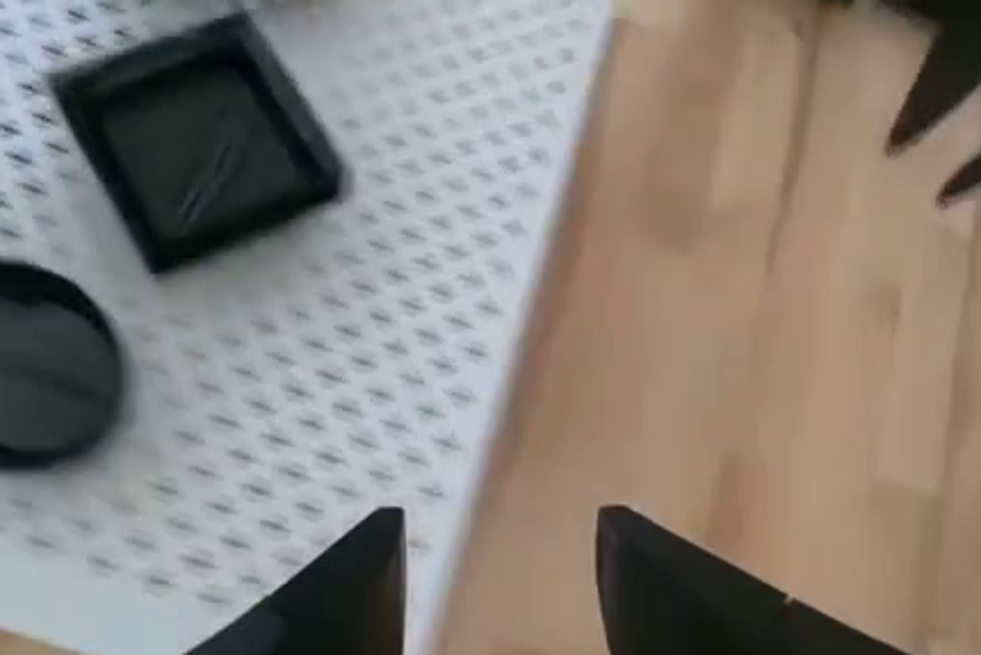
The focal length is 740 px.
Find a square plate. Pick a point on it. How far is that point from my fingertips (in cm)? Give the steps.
Where the fingertips would meet: at (507, 549), depth ≈ 11.0 cm
Square plate: at (208, 147), depth ≈ 20.8 cm
Forward = object depth - fingertip depth = 20.8 - 11.0 = 9.8 cm
Right of the fingertips ≈ -7.5 cm
Down from the fingertips ≈ -9.6 cm
Total distance = √(forward² + right² + down²) = √(9.8² + (-7.5)² + (-9.6)²) = 15.6 cm
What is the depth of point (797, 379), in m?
0.427
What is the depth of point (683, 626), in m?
0.075
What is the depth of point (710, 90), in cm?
47.8
